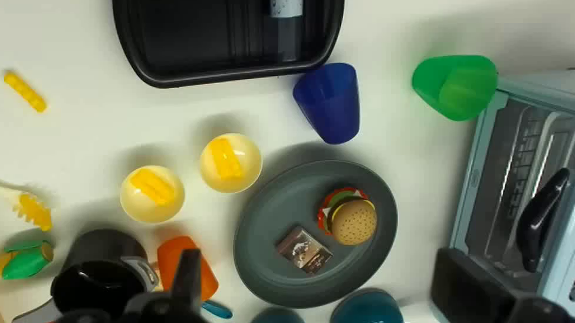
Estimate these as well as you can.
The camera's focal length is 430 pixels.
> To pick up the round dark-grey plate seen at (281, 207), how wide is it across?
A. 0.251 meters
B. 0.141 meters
A.
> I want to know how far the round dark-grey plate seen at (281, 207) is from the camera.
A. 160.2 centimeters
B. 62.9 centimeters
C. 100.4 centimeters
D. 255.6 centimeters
B.
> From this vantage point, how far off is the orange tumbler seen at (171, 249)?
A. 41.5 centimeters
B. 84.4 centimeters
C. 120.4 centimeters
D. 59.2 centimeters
D.
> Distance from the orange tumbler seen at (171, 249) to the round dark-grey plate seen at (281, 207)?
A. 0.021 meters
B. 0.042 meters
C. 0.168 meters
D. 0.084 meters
C.
